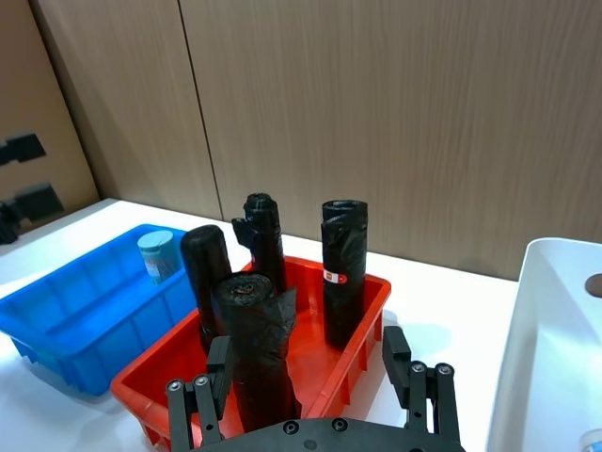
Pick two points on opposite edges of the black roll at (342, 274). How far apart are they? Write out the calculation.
True size ≈ 4.1 cm
Edges: (324, 274), (364, 274)
Apparent size = 364 - 324 = 40 px
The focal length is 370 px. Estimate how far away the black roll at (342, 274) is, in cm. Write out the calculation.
Depth = focal length * true size / apparent size = 370 * 4.1 / 40 = 37.9 cm
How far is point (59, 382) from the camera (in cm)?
40.9
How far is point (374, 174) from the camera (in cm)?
53.6
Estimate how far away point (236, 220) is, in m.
0.415
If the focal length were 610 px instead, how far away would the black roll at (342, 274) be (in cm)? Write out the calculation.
Depth = focal length * true size / apparent size = 610 * 4.1 / 40 = 62.5 cm
